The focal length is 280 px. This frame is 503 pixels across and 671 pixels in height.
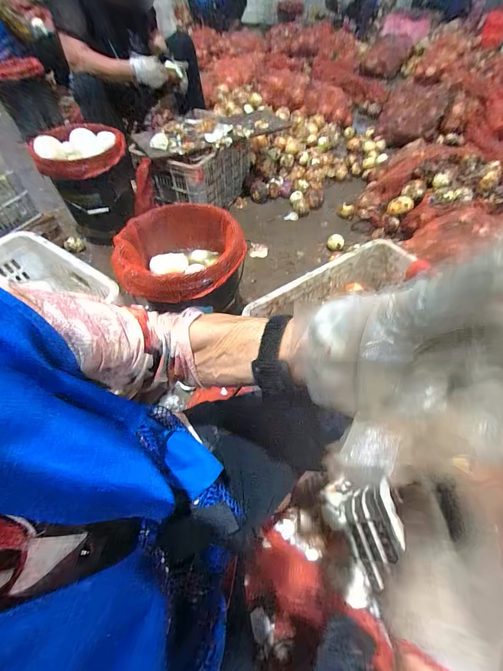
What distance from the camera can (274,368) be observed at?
227mm

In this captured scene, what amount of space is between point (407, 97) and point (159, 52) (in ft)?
4.64

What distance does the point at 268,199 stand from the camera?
1.47 m

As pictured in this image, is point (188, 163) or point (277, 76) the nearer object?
point (188, 163)

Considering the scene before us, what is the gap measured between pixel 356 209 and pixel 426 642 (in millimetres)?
1488

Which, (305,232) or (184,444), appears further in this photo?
(305,232)

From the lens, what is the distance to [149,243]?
887 mm

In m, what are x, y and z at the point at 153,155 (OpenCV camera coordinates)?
(-0.398, -0.731, 1.151)

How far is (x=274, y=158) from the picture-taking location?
163.5 centimetres

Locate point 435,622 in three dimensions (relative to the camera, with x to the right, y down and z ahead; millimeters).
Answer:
(105, 163, 161)

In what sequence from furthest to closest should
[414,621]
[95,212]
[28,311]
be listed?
[95,212]
[28,311]
[414,621]

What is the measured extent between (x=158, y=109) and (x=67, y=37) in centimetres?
79.7

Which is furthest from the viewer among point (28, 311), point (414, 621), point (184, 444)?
point (184, 444)

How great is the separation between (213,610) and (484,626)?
0.943ft

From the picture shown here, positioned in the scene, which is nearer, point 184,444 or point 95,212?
point 184,444

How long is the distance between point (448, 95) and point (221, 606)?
8.717ft

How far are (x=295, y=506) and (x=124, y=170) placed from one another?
4.656ft

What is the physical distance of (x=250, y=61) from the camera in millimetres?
1935

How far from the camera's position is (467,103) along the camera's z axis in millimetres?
1750

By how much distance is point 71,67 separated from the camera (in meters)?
1.23

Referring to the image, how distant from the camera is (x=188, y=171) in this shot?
3.820 feet

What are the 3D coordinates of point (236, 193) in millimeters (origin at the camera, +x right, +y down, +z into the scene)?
(-83, -764, 1529)

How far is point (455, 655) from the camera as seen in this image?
0.15 m
